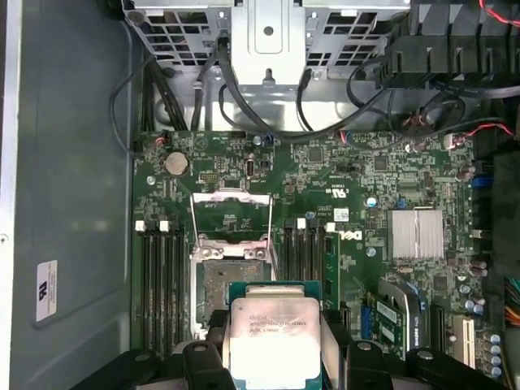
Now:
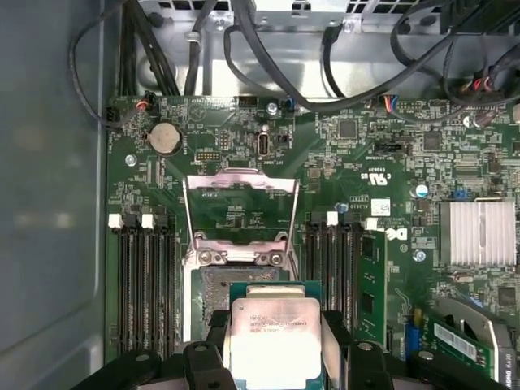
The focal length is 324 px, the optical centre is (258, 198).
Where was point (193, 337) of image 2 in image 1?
[198, 316]
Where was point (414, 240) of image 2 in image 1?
[367, 239]
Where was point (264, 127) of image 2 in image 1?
[250, 155]
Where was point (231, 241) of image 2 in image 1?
[226, 241]
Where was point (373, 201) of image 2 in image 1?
[335, 210]
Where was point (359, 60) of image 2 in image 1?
[326, 100]
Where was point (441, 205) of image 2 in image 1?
[388, 213]
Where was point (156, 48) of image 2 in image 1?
[169, 94]
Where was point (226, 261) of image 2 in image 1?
[222, 256]
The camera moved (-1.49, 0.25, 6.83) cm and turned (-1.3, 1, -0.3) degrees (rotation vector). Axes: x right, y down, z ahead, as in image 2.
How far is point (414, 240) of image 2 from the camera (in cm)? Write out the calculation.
Match in image 1: (367, 239)
Lens distortion: small
With the camera's turn undone = (367, 239) rotated by (1.3, -1, 0.3) degrees = (360, 232)
Parallax in x = 360 - 414 = -54 px
Pixels from centre = 360 - 258 = 102 px
Depth = (focal length × move right - pixels from centre × move ahead) / parallax = (324 × (-1.49) - 102 × 6.83) / (-54) = (-482.76 - 696.66) / (-54) = -1179.42 / (-54) = 21.8 cm
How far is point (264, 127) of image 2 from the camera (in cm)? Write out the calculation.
Match in image 1: (250, 155)
Lens distortion: small
With the camera's turn undone = (250, 155) rotated by (1.3, -1, 0.3) degrees = (245, 147)
Parallax in y = 147 - 127 = 20 px
Pixels from centre = 147 - 198 = -51 px
Depth = (focal length × move down - pixels from centre × move ahead) / parallax = (324 × 0.25 - (-51) × 6.83) / 20 = (81 - (-348.33)) / 20 = 429.33 / 20 = 21.5 cm
